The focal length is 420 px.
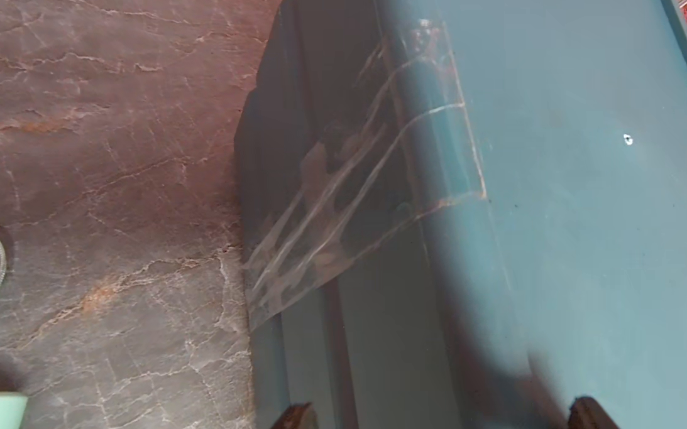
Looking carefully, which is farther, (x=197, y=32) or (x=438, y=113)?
(x=197, y=32)

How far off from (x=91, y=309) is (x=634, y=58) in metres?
0.30

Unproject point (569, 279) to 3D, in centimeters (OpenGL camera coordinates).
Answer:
(6.1, -1.7, -10.6)

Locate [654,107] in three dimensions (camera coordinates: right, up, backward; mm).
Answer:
(131, 42, -153)

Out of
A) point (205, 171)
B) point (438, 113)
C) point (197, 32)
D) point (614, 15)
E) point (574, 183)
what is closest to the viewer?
point (438, 113)

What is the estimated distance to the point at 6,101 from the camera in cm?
28.6

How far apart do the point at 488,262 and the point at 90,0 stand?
335 millimetres

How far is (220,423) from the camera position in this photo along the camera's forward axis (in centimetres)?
27.3

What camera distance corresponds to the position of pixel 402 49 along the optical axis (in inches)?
4.10

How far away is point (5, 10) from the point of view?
300 millimetres

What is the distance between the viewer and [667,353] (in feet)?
0.37

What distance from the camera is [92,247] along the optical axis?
10.97 inches

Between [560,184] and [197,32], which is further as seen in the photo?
[197,32]

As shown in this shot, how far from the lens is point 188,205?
0.990 feet

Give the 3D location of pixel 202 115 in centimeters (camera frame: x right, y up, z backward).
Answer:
(-9.4, 6.6, -32.2)

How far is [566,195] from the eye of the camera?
0.12 meters

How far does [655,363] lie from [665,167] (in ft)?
0.25

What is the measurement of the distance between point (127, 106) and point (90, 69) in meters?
0.03

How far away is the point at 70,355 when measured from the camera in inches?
10.30

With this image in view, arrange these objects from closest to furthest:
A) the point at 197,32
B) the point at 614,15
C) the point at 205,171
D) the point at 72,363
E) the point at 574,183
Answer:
the point at 574,183 → the point at 614,15 → the point at 72,363 → the point at 205,171 → the point at 197,32

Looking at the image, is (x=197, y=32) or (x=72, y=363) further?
(x=197, y=32)

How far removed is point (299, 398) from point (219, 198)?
0.506ft

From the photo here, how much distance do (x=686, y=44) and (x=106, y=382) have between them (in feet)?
1.13
